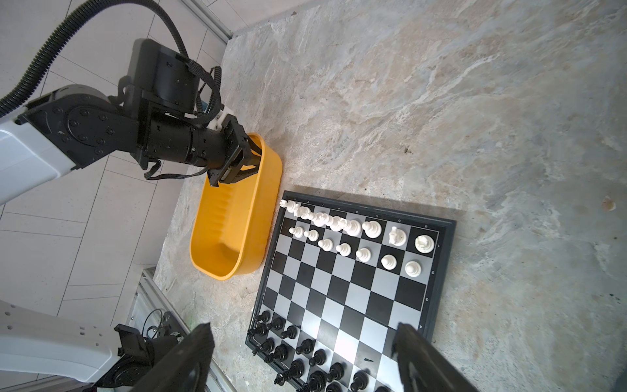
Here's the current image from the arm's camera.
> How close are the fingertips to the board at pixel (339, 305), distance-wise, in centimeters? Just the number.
20.9
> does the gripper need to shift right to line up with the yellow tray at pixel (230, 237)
no
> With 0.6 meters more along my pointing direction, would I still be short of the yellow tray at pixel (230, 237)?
no
